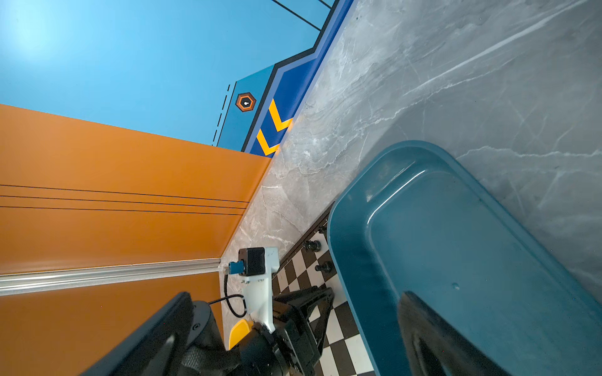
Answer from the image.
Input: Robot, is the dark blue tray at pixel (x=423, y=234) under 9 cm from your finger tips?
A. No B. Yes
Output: A.
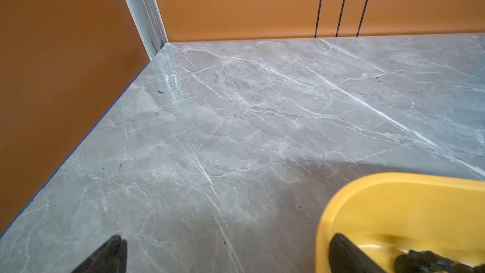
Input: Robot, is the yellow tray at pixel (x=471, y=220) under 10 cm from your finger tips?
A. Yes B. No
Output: B.
